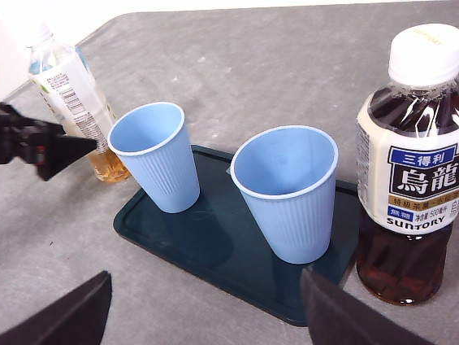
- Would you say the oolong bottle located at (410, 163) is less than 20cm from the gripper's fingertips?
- yes
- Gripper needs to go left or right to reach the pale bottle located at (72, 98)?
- My answer: left.
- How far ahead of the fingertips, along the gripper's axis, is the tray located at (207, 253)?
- Close to 21.4cm.
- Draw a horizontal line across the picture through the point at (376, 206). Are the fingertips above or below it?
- The fingertips appear below the point at (376, 206) in the picture.
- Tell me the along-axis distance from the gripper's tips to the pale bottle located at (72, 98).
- About 29.1cm.
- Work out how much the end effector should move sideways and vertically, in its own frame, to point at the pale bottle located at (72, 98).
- Move 13.9cm left and 2.7cm up.
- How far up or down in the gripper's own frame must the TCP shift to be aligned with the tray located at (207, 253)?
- It's 11.5cm down.
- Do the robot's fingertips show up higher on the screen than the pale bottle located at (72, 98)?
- No.
